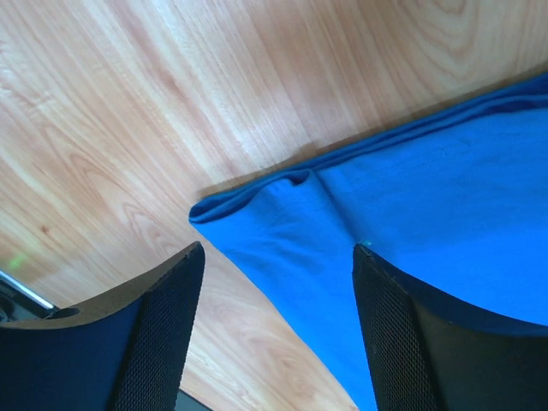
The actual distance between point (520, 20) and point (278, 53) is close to 9.6 centimeters.
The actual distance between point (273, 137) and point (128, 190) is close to 10.2 centimeters.
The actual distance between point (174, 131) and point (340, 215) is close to 10.5 centimeters.
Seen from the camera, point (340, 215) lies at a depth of 19.9 centimeters.
